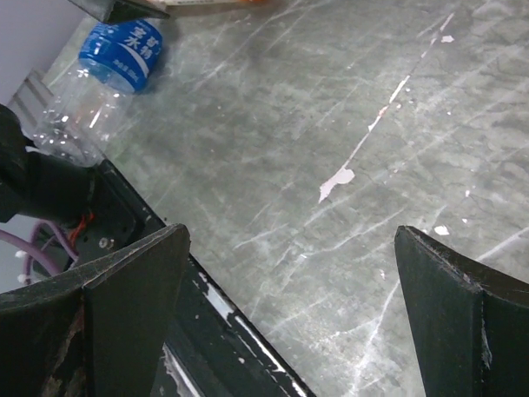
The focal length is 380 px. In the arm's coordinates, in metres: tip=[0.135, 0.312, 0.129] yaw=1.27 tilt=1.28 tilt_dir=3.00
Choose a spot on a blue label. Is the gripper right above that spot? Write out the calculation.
Blue label: pixel (122, 47)
Going straight down, the gripper lands at: (383, 272)
Gap right in the picture: about -0.241 m
Gap up in the picture: about 0.236 m
Picture right, in the arm's axes = (cos(yaw), sin(yaw)) = (cos(1.27), sin(1.27)) = (0.296, 0.955)
Picture up, in the arm's axes = (-sin(yaw), cos(yaw)) = (-0.955, 0.296)
Move = gap right * picture right + gap up * picture up = -0.241 * (0.296, 0.955) + 0.236 * (-0.955, 0.296) = (-0.297, -0.160) m
New position = tip + move = (0.135, 0.312) + (-0.297, -0.160) = (-0.162, 0.152) m
Length of the move = sqrt((-0.297)^2 + (-0.160)^2) = 0.337 m
Lined up (within 0.02 m)? 0.337 >= 0.02, so no
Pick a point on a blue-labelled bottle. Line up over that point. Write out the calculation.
Blue-labelled bottle: pixel (81, 121)
Going straight down, the gripper lands at: (383, 272)
Gap right in the picture: about -0.360 m
Gap up in the picture: about 0.202 m
Picture right, in the arm's axes = (cos(yaw), sin(yaw)) = (cos(1.27), sin(1.27)) = (0.296, 0.955)
Picture up, in the arm's axes = (-sin(yaw), cos(yaw)) = (-0.955, 0.296)
Move = gap right * picture right + gap up * picture up = -0.360 * (0.296, 0.955) + 0.202 * (-0.955, 0.296) = (-0.299, -0.284) m
New position = tip + move = (0.135, 0.312) + (-0.299, -0.284) = (-0.164, 0.028) m
Length of the move = sqrt((-0.299)^2 + (-0.284)^2) = 0.412 m
Lined up to begin with (within 0.02 m)? 0.412 >= 0.02, so no
